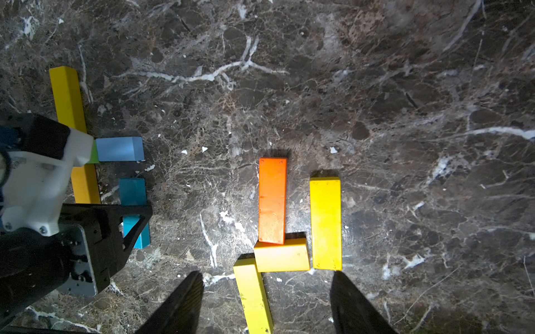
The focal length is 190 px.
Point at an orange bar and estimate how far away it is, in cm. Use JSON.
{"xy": [272, 199], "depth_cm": 20.3}
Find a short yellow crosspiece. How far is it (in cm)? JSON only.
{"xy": [280, 255], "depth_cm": 20.9}
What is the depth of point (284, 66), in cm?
19.6
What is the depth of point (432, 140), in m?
0.175
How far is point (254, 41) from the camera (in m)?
0.200
